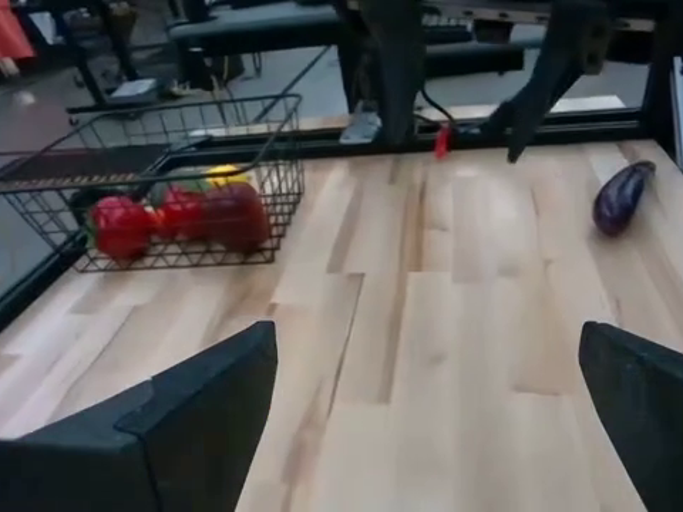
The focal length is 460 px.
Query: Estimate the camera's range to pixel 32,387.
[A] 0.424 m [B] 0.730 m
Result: [A]
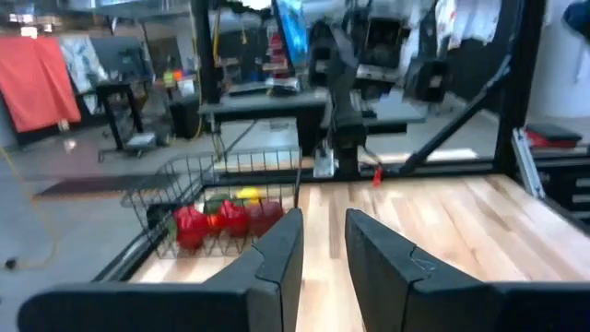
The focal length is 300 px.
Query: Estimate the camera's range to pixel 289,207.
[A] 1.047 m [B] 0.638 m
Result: [B]
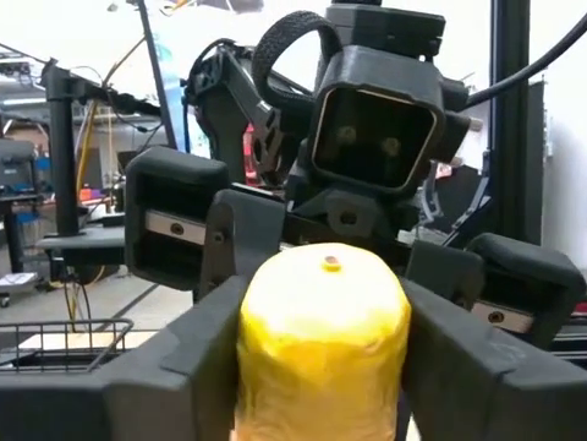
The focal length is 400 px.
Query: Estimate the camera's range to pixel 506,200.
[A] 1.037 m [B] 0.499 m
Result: [B]
